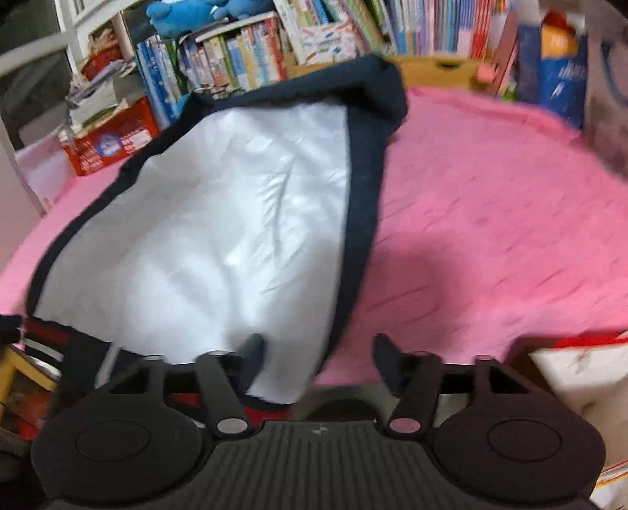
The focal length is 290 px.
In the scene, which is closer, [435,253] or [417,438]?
[417,438]

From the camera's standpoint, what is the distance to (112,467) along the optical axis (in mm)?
36

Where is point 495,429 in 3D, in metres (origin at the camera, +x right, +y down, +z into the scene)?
(0.038, 0.034, 0.049)

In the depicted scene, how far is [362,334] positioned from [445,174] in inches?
7.77

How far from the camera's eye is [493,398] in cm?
6.0

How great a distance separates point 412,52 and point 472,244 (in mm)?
577

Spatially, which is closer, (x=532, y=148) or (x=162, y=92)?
(x=532, y=148)

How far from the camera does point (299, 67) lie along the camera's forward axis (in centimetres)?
54.1

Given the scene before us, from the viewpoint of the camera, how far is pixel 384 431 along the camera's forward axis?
58mm

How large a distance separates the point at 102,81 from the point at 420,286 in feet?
2.678

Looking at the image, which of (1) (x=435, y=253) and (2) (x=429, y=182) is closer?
(1) (x=435, y=253)

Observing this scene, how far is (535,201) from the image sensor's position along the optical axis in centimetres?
22.0

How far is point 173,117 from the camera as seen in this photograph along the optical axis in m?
0.597

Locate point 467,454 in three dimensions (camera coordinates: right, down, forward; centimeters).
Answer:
(2.9, 3.6, 4.4)

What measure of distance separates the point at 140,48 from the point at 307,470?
82.0cm

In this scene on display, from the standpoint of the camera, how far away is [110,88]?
450 millimetres

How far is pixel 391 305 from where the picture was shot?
0.597 ft
